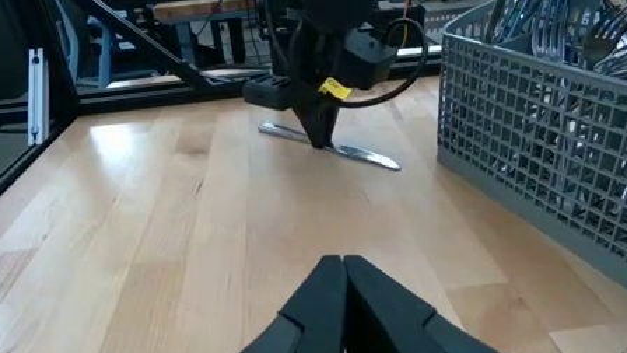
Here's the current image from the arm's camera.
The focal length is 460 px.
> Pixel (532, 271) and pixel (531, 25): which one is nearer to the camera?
pixel (532, 271)
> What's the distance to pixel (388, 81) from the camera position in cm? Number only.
75.0
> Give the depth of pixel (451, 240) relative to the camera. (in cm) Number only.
36.4
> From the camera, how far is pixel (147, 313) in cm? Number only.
31.4
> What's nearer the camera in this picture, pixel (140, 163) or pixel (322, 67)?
pixel (322, 67)
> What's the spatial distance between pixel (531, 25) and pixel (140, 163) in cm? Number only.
43.5
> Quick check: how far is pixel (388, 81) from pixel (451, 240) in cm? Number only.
43.6
